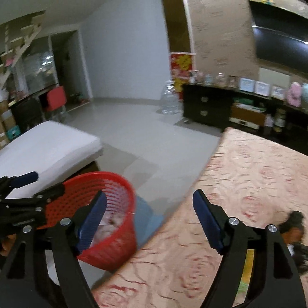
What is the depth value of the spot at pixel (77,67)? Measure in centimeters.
304.5

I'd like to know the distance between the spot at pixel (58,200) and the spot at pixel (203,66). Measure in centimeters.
185.2

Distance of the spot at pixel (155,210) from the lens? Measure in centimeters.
73.7

